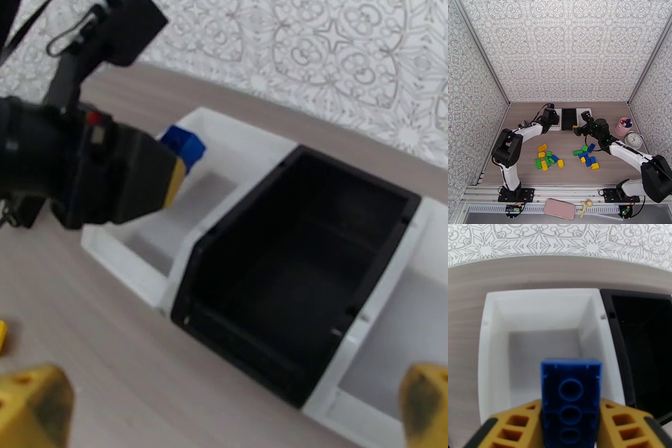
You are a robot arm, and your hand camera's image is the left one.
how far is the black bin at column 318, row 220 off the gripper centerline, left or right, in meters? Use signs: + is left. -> -0.073
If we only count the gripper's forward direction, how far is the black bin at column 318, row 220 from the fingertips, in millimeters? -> 266
